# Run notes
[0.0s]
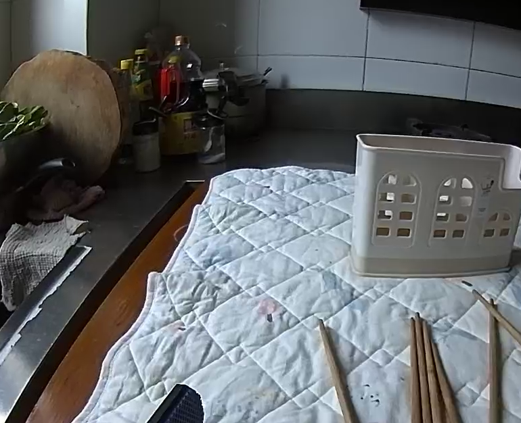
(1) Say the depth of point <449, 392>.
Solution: 273 millimeters
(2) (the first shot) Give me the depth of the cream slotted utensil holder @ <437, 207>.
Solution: 407 millimeters
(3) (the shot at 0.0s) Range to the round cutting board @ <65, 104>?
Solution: 787 millimeters
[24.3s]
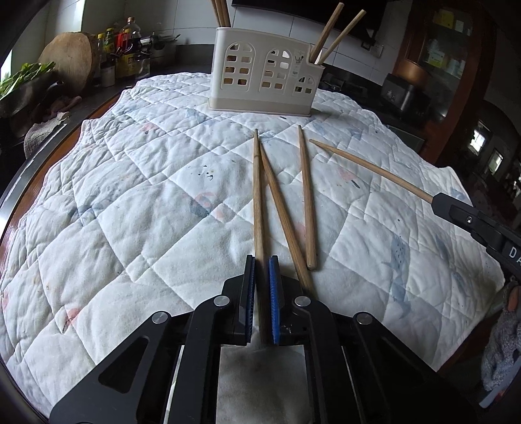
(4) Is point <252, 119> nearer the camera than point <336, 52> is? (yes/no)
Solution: yes
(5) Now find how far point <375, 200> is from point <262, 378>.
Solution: 211 millimeters
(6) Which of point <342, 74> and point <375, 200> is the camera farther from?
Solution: point <342, 74>
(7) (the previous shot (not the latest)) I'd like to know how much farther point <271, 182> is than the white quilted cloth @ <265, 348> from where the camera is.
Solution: 396 millimeters
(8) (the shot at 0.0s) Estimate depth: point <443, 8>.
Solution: 1056 millimeters
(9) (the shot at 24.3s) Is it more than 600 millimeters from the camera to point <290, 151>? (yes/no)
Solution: no
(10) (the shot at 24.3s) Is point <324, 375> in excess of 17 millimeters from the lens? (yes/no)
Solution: yes
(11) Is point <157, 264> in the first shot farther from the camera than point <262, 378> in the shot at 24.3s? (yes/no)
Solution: yes
